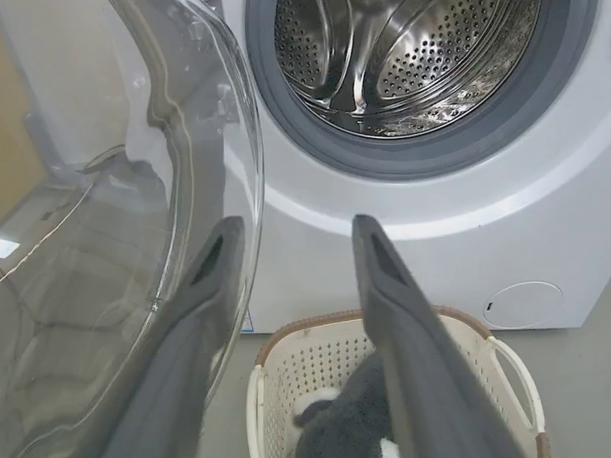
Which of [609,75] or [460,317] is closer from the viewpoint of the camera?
[609,75]

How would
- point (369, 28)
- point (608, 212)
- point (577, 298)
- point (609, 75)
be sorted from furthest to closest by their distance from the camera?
point (369, 28)
point (577, 298)
point (608, 212)
point (609, 75)

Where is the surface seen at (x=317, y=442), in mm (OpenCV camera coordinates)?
(13, 246, 477)

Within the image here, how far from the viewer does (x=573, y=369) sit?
623 mm

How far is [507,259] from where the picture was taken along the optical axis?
546mm

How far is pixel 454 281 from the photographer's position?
0.58 m

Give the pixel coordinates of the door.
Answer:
[29,206]

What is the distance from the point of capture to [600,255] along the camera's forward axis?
1.764ft

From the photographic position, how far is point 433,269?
0.56 meters

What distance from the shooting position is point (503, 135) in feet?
1.47

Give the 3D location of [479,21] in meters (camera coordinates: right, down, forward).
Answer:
(0.291, -0.346, 0.647)

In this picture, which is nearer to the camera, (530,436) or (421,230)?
(530,436)

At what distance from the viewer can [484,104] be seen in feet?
1.50

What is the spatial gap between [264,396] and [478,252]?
1.079 ft

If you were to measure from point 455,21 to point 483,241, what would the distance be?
1.313ft

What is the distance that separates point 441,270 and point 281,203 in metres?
0.24

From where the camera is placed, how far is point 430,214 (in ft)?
1.71

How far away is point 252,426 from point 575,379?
49.6 centimetres
